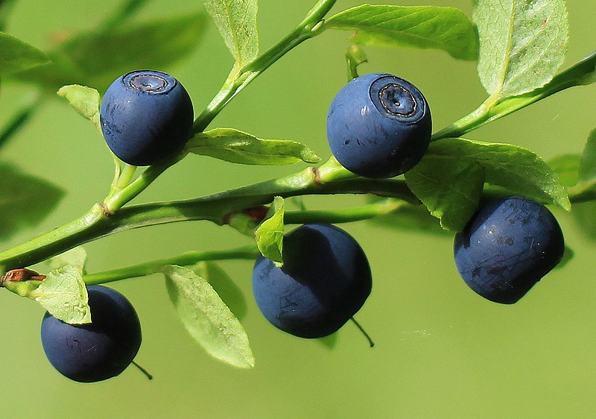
Question: How far from the green leaf seen at (118, 52) is the ripe blueberry seen at (314, 281)?
A: 68 millimetres B: 38 millimetres C: 122 millimetres D: 21 millimetres
Answer: B

Question: In the real world, how long is the green leaf seen at (118, 52)?
A: 33 millimetres B: 18 millimetres
Answer: B

Question: Do you think the ripe blueberry seen at (314, 281) or the green leaf seen at (118, 52) is closer to the camera?
A: the ripe blueberry B: the green leaf
Answer: A

